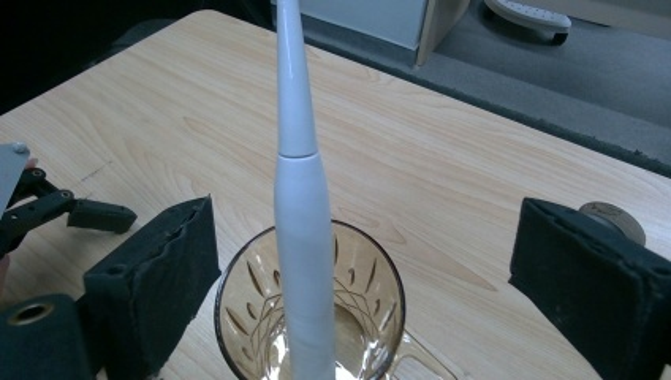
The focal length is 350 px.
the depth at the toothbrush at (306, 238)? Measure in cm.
13.7
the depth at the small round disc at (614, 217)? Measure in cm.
28.4
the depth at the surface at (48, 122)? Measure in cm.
34.6
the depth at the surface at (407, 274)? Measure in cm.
25.2
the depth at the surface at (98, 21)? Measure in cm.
126.5
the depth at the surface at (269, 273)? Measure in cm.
17.4
